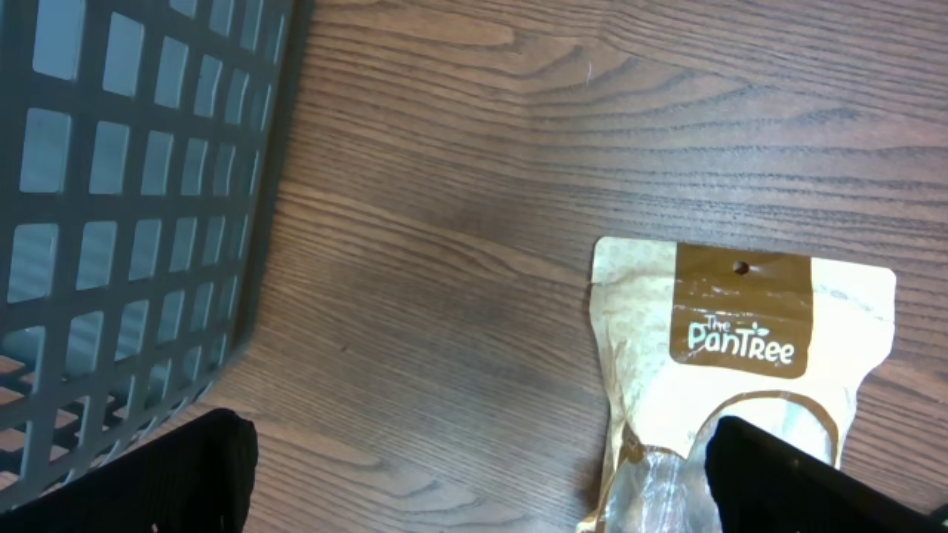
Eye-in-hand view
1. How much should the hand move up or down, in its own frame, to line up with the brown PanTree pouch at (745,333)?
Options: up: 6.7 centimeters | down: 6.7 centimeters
down: 6.7 centimeters
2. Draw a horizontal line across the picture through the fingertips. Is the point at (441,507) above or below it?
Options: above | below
below
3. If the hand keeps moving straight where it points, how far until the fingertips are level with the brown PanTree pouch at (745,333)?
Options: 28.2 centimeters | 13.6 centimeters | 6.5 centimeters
13.6 centimeters
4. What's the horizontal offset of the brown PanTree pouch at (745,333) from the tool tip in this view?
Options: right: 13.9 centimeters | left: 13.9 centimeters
right: 13.9 centimeters
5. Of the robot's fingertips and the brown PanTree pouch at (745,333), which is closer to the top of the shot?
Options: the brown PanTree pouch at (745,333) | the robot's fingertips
the brown PanTree pouch at (745,333)
